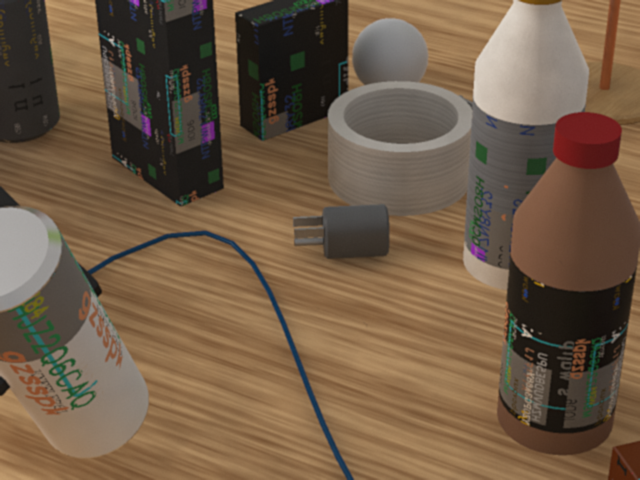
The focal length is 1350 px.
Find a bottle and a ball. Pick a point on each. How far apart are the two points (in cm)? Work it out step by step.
Bottle: at (569, 294), depth ≈ 63.3 cm
Ball: at (390, 53), depth ≈ 97.6 cm
Gap across the image ≈ 17.3 cm
Depth gap = 97.6 − 63.3 = 34.3 cm
Total distance = √(gap across the image² + depth gap²) = √(17.3² + 34.3²) = 38.4 cm
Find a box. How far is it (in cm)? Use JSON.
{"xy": [290, 63], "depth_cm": 94.0}
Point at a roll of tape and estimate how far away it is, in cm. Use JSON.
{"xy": [399, 166], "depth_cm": 85.6}
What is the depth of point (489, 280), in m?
0.810
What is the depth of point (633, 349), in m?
0.761
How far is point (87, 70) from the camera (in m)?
1.053
